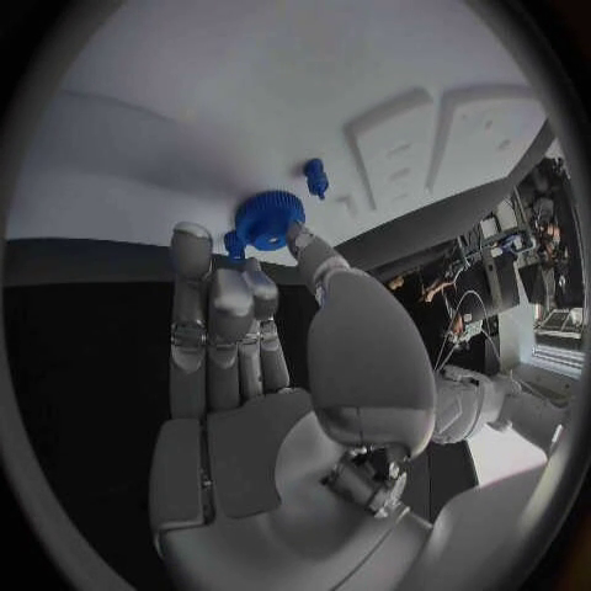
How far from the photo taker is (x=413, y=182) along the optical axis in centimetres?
11.6

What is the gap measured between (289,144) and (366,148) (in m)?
0.046

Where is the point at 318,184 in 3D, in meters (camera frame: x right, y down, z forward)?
(0.017, -0.054, 0.091)

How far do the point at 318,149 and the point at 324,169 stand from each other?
18 mm

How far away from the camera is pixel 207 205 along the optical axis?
0.334ft

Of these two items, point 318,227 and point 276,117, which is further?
point 318,227

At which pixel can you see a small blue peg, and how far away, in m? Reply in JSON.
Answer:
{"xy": [315, 180], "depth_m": 0.091}

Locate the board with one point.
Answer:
(248, 99)

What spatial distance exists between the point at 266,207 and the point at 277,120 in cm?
5.1

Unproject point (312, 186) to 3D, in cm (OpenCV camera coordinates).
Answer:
(1.3, -5.4, 9.4)

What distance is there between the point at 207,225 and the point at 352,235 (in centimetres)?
19.1

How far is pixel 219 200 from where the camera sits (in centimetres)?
10.2

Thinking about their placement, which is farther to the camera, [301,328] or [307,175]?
[301,328]

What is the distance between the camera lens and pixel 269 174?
9.4cm

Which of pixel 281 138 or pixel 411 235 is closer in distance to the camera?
pixel 281 138

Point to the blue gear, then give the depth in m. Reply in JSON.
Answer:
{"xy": [270, 218], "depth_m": 0.117}

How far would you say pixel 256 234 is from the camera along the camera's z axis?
0.125 metres

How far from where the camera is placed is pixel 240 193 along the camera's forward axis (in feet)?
0.339

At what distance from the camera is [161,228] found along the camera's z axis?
0.103 meters

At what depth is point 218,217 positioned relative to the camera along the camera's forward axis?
0.118 m
